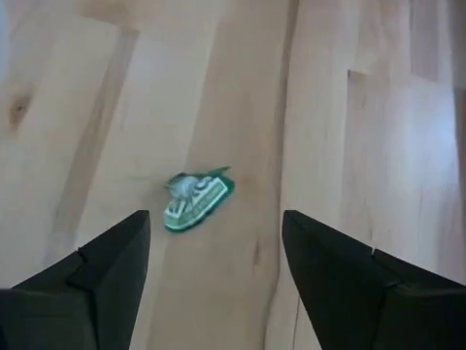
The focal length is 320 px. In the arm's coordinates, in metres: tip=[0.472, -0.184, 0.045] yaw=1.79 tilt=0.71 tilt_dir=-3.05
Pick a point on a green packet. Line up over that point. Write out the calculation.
Green packet: at (201, 191)
Going straight down, the gripper lands at: (204, 245)
Error right in the image ≈ -0.004 m
Error up in the image ≈ 0.024 m
Image right, in the arm's axes = (cos(yaw), sin(yaw)) = (cos(1.79), sin(1.79)) = (-0.217, 0.976)
Image up, in the arm's axes = (-sin(yaw), cos(yaw)) = (-0.976, -0.217)
Move = error right × image right + error up × image up = -0.004 × (-0.217, 0.976) + 0.024 × (-0.976, -0.217) = (-0.023, -0.009) m
Target = tip + move = (0.472, -0.184) + (-0.023, -0.009) = (0.449, -0.193) m
Distance to move = √((-0.023)² + (-0.009)²) = 0.025 m
Lined up before the move (within 0.02 m)? 0.025 ≥ 0.02, so no
